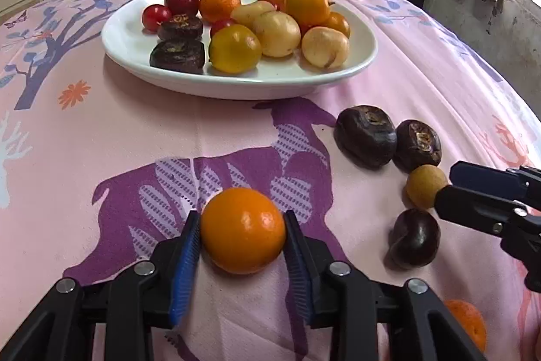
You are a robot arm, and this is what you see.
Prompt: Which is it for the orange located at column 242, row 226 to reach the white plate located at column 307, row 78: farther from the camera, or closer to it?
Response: farther

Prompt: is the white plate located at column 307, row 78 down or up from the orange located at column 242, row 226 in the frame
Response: up

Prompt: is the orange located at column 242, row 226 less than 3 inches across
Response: yes

